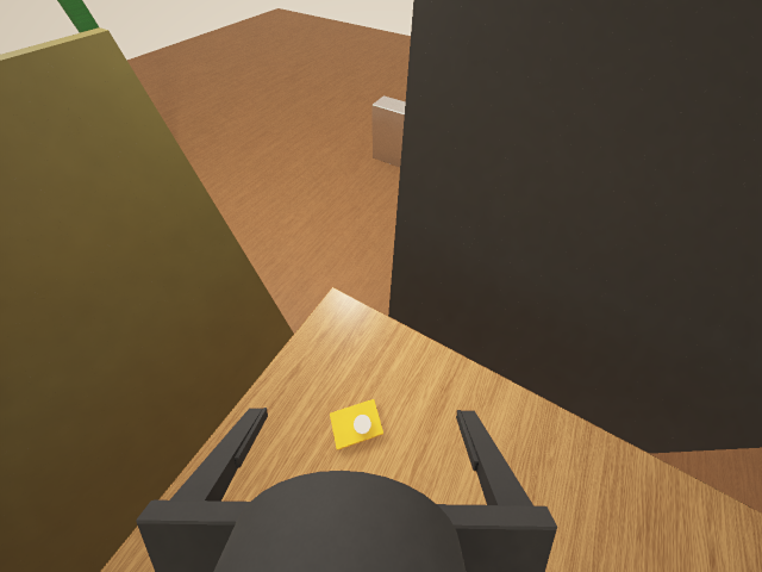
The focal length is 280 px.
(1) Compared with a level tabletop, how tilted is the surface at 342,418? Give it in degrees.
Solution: 0 deg
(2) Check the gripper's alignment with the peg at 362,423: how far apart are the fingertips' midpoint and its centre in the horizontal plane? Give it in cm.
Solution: 4 cm
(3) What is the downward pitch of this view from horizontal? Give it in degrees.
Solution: 57 deg
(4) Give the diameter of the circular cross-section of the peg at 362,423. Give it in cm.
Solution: 3 cm
